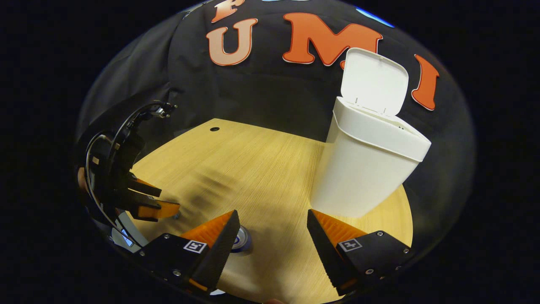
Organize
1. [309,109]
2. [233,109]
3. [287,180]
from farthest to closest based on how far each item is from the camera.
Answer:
1. [233,109]
2. [309,109]
3. [287,180]

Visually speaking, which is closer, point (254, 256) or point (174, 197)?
point (254, 256)

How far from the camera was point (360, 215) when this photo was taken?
254 mm

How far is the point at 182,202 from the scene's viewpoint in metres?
0.293

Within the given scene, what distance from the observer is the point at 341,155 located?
7.81 inches

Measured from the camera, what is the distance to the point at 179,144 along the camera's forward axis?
527mm

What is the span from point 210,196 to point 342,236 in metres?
0.334

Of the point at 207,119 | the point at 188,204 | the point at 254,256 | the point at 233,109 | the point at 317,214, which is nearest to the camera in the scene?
the point at 317,214

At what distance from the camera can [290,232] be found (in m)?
0.258

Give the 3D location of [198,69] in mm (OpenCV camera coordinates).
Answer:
(-389, -533, 503)

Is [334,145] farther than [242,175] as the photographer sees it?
No

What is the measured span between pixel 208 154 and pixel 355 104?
20.31 inches

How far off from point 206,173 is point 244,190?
0.146m

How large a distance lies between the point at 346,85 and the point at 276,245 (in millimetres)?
452

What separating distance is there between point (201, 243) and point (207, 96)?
0.772 meters

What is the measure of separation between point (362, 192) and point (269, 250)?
0.230 metres

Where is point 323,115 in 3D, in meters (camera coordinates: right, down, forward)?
(0.207, -0.184, 0.491)

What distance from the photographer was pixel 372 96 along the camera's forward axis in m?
0.238

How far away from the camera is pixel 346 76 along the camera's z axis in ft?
0.787

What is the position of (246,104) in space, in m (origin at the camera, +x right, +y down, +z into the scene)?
(-0.121, -0.286, 0.606)

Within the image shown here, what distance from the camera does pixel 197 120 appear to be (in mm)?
709

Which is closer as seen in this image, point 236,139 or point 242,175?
point 242,175

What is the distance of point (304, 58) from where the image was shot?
1.104 ft
